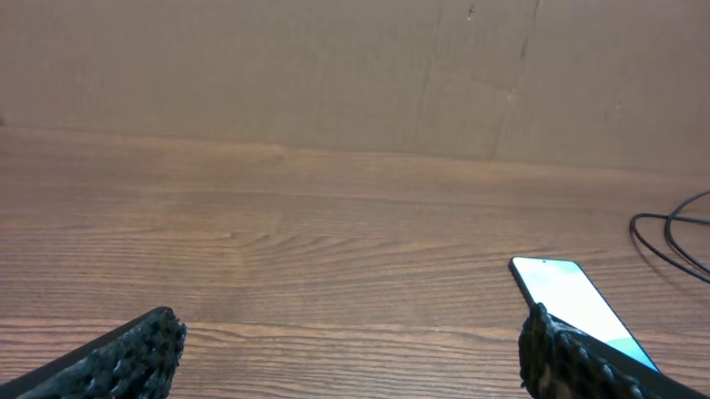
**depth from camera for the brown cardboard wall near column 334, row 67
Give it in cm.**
56.0cm

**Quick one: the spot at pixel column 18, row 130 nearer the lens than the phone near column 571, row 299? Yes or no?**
no

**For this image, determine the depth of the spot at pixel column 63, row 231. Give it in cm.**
36.8cm

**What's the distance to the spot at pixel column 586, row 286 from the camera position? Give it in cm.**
36.1cm

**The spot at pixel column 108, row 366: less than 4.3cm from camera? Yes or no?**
no

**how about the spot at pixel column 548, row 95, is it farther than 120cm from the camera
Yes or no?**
no

